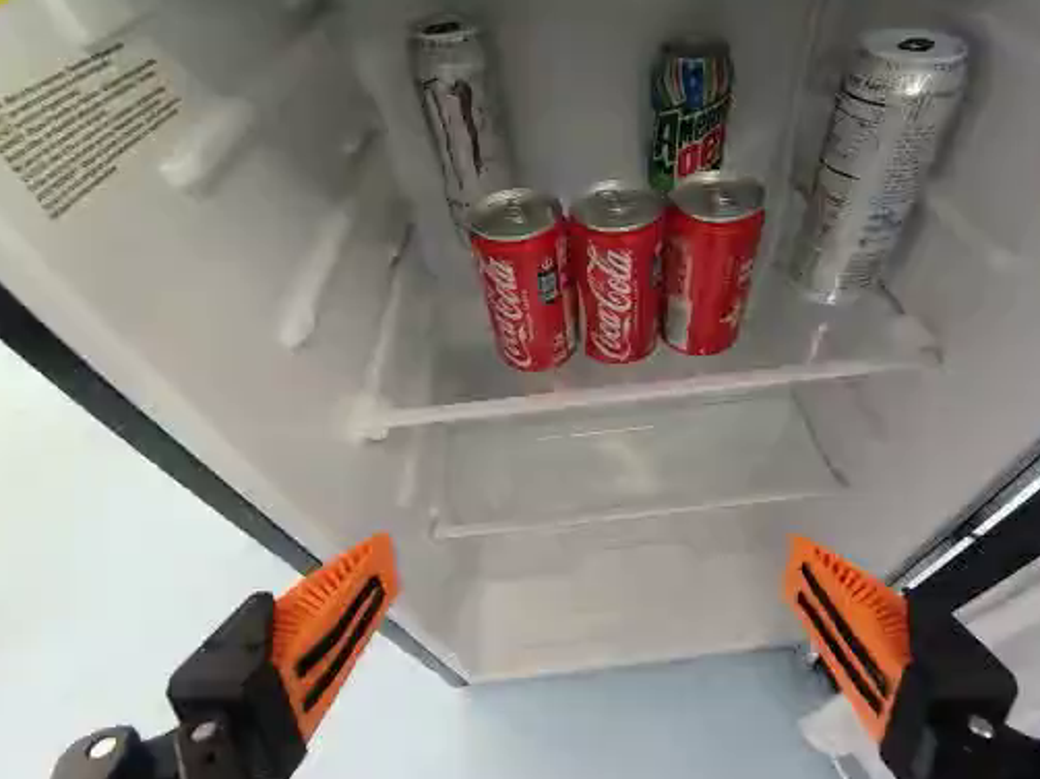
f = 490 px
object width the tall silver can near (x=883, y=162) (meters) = 0.063
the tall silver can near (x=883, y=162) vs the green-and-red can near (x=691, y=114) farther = green-and-red can
